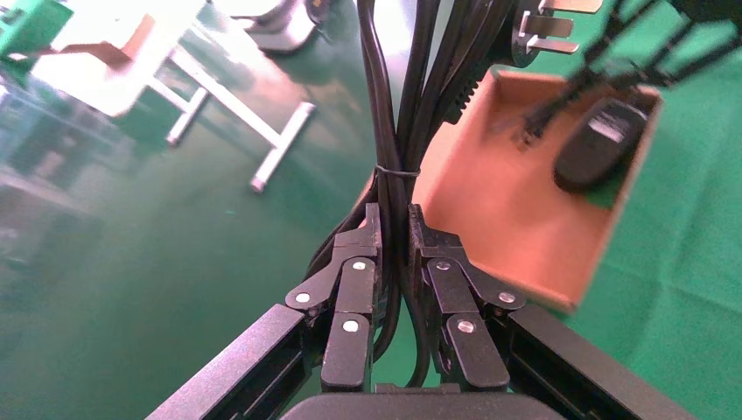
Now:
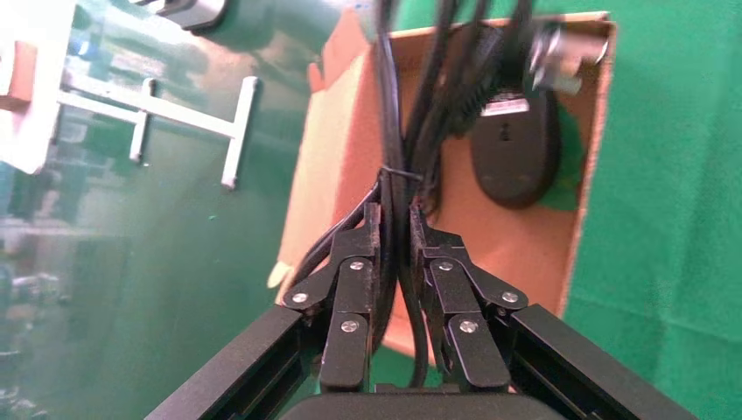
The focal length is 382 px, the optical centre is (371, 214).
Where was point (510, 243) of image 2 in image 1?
[546, 210]
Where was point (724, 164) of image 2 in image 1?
[692, 181]
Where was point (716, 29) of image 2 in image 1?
[697, 107]
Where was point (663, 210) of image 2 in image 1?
[652, 203]
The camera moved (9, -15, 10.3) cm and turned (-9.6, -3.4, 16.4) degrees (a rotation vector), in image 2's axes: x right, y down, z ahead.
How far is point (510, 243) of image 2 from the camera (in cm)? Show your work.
Match in image 1: (546, 210)
Lens distortion: small
Corrected for the turn = (546, 210) rotated by (9.6, 3.4, -16.4) degrees = (561, 89)
Shift in y = 89 - 243 = -154 px
Pixels from centre = 89 - 214 = -125 px
Depth = (focal length * move down - pixels from centre * move ahead) / shift = (382 * (-15) - (-125) * 10.3) / (-154) = (-5730 - (-1287.5)) / (-154) = -4442.5 / (-154) = 28.8 cm
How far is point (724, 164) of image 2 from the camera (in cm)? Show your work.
Match in image 1: (692, 181)
Lens distortion: small
Corrected for the turn = (692, 181) rotated by (9.6, 3.4, -16.4) degrees = (716, 8)
Shift in y = 8 - 164 = -156 px
Pixels from centre = 8 - 214 = -206 px
Depth = (focal length * move down - pixels from centre * move ahead) / shift = (382 * (-15) - (-206) * 10.3) / (-156) = (-5730 - (-2121.8)) / (-156) = -3608.2 / (-156) = 23.1 cm
